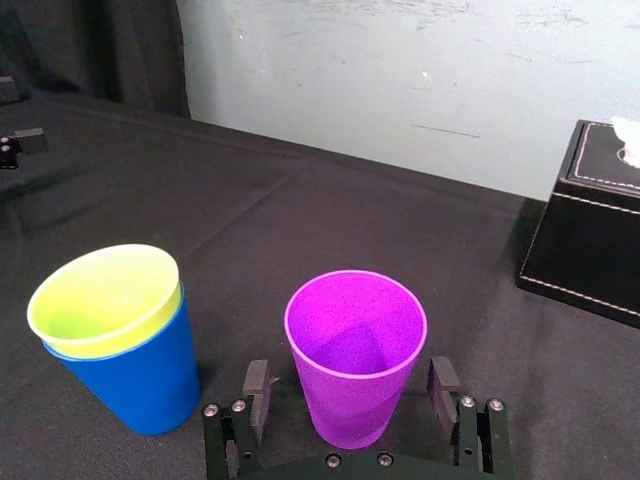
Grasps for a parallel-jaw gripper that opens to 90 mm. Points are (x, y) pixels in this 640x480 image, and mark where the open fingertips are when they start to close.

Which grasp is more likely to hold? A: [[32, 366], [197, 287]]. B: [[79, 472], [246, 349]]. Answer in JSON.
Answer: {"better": "A", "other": "misses"}

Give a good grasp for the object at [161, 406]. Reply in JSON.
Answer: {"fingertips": [[30, 375], [205, 291]]}

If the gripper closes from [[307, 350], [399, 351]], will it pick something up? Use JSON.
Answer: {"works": false, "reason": "too_narrow"}

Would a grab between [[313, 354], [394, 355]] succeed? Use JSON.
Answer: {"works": false, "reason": "too_narrow"}

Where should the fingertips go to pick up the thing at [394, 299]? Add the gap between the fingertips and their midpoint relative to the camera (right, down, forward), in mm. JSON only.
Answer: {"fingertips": [[268, 349], [442, 361]], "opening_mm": 85, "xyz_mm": [14, 53, 193]}

